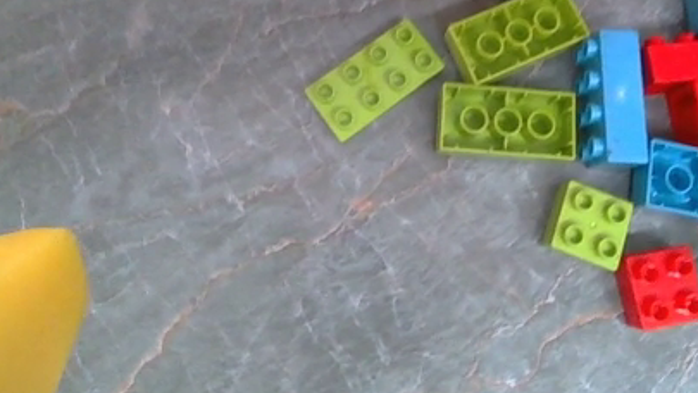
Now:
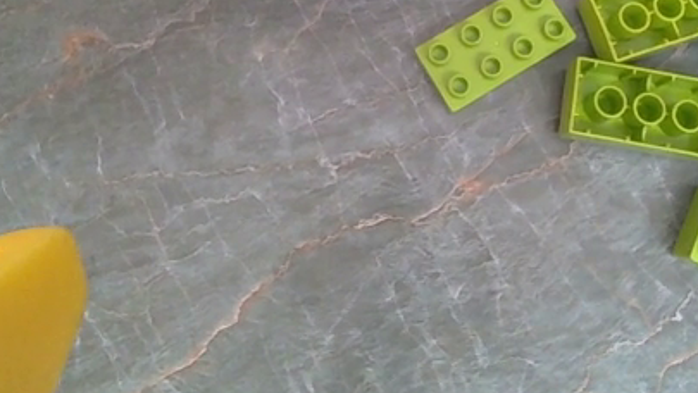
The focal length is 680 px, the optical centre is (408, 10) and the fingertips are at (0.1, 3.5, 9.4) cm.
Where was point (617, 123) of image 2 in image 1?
[483, 137]
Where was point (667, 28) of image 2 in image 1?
[519, 51]
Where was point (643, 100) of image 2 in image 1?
[503, 115]
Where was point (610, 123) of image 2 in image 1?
[478, 137]
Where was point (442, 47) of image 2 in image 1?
[327, 86]
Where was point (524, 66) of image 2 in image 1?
[401, 96]
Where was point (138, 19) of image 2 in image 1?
[52, 88]
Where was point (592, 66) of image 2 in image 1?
[456, 90]
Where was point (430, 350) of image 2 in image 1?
[337, 355]
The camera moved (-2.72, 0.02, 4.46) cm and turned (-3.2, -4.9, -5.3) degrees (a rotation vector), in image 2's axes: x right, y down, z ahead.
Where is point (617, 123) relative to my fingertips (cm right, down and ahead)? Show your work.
Match in image 1: (483, 137)
Lens distortion: small
Without the rotation = (483, 137) rotated by (3.2, 4.9, 5.3) degrees = (531, 108)
Shift in x = 531 − 617 = -86 px
Pixels from centre = 531 − 408 = 123 px
Depth = (focal length × move right − pixels from centre × move ahead) ÷ shift = (680 × (-2.72) − 123 × 4.46) ÷ (-86) = (-1849.6 − 548.58) ÷ (-86) = -2398.18 ÷ (-86) = 27.9 cm
Right of the camera = (x − centre x) × depth ÷ focal length = (617 − 408) × 27.9 ÷ 680 = 8.6 cm
Down from the camera = (y − centre y) × depth ÷ focal length = (123 − 10) × 27.9 ÷ 680 = 4.6 cm
Offset = (right, down, depth) − fingertips = (8.6, 4.6, 27.9) − (0.1, 3.5, 9.4) = (8.5, 1.1, 18.5) cm
Between the fingers? no
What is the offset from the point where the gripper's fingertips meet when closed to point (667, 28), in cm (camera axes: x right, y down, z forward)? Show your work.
Match in image 1: (519, 51)
Lens distortion: small
Without the rotation = (519, 51) rotated by (3.2, 4.9, 5.3) degrees = (577, 26)
Shift in x = 577 − 667 = -90 px
Pixels from centre = 577 − 408 = 169 px
Depth = (focal length × move right − pixels from centre × move ahead) ÷ shift = (680 × (-2.72) − 169 × 4.46) ÷ (-90) = (-1849.6 − 753.74) ÷ (-90) = -2603.34 ÷ (-90) = 28.9 cm
Right of the camera = (x − centre x) × depth ÷ focal length = (667 − 408) × 28.9 ÷ 680 = 11.0 cm
Down from the camera = (y − centre y) × depth ÷ focal length = (28 − 10) × 28.9 ÷ 680 = 0.8 cm
Offset = (right, down, depth) − fingertips = (11.0, 0.8, 28.9) − (0.1, 3.5, 9.4) = (10.9, -2.7, 19.5) cm
Between the fingers? no
